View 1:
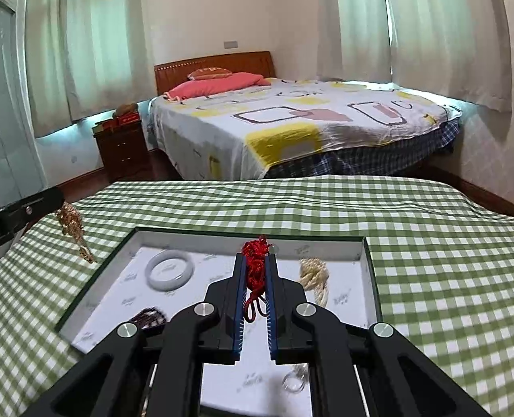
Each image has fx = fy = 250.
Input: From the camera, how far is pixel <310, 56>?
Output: 210 cm
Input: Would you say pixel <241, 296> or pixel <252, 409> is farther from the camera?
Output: Pixel <252, 409>
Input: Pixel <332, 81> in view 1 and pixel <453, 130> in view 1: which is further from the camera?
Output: Pixel <332, 81> in view 1
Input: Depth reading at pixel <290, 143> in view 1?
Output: 63 cm
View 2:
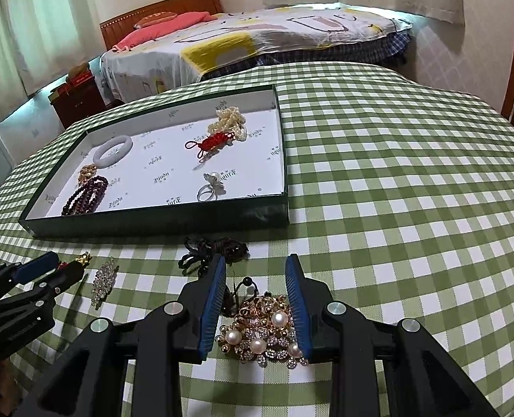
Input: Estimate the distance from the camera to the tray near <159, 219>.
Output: 18 cm
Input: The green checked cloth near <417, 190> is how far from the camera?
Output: 19 cm
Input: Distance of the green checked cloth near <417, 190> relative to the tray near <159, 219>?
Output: 22 cm
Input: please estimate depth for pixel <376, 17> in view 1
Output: 122 cm
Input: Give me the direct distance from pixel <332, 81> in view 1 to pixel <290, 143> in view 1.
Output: 170 cm
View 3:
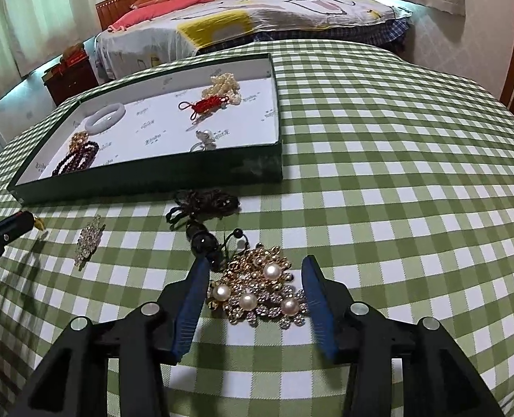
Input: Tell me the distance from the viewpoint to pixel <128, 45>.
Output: 84 cm
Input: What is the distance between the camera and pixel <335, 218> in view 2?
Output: 19 cm
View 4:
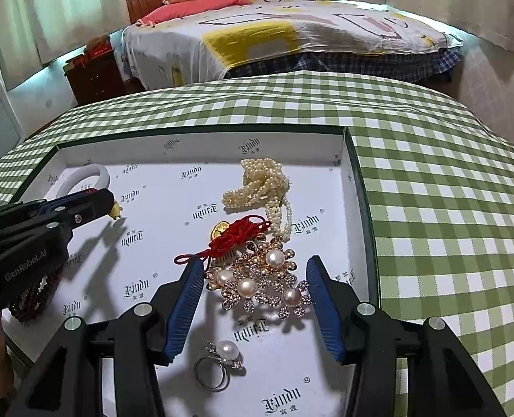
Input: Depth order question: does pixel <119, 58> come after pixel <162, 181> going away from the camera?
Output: Yes
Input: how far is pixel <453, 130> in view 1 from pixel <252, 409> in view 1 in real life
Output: 152 cm
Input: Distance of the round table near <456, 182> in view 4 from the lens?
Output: 18 cm
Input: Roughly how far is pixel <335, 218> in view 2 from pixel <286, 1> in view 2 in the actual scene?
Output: 215 cm
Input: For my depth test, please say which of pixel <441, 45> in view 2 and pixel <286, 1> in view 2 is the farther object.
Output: Pixel <286, 1> in view 2
